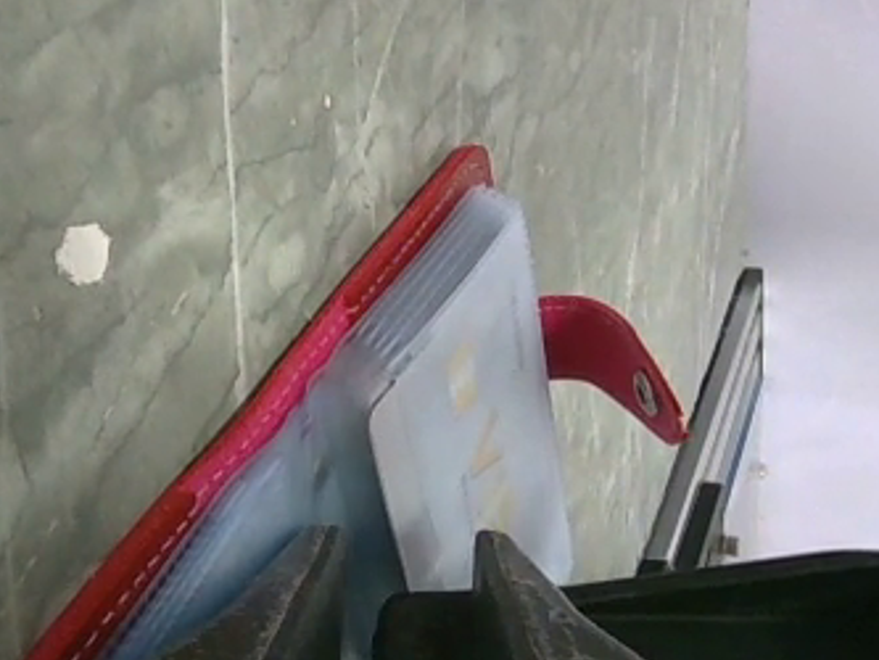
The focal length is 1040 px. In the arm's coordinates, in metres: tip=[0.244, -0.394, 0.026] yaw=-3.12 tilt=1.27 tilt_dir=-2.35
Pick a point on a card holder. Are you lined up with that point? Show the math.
Card holder: at (260, 460)
Spot straight below the gripper: (356, 541)
Gap right in the picture ≈ -0.022 m
Gap up in the picture ≈ 0.015 m
Picture right, in the arm's axes = (cos(yaw), sin(yaw)) = (cos(-3.12), sin(-3.12)) = (-1.000, -0.022)
Picture up, in the arm's axes = (-sin(yaw), cos(yaw)) = (0.022, -1.000)
Move = gap right × picture right + gap up × picture up = -0.022 × (-1.000, -0.022) + 0.015 × (0.022, -1.000) = (0.022, -0.015) m
Target = tip + move = (0.244, -0.394) + (0.022, -0.015) = (0.266, -0.409) m
Distance to move = √(0.022² + (-0.015)²) = 0.027 m
Lined up (within 0.02 m)? 0.027 ≥ 0.02, so no
